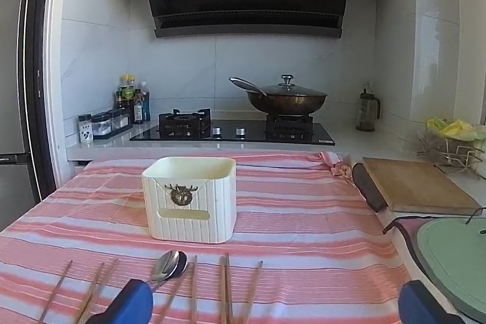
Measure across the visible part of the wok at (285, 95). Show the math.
True span ≈ 30.0 cm
Edges: (248, 95), (326, 95)
Span in the image = 326 - 248 = 78 px
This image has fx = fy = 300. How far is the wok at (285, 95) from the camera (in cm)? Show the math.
Depth = focal length · true span / span in the image = 300 · 30.0 / 78 = 115.4 cm
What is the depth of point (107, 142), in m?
1.01
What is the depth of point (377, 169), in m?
0.73
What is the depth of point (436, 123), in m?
0.91
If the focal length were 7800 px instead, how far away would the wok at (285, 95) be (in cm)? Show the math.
Depth = focal length · true span / span in the image = 7800 · 30.0 / 78 = 3000.0 cm
